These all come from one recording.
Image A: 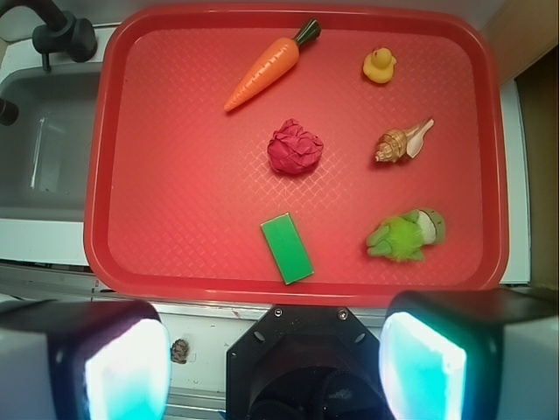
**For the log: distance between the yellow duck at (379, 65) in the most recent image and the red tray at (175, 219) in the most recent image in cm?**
27 cm

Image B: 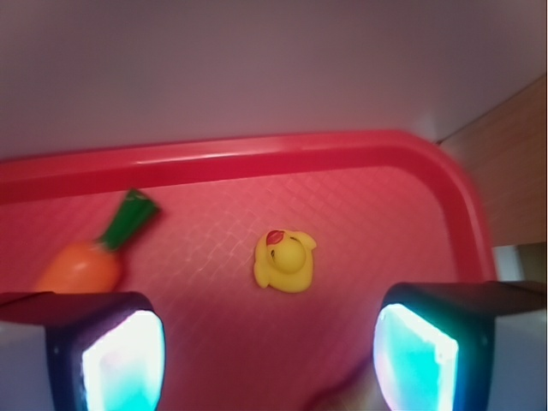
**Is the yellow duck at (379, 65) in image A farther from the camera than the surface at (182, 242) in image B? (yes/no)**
yes

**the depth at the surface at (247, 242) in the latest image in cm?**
17 cm

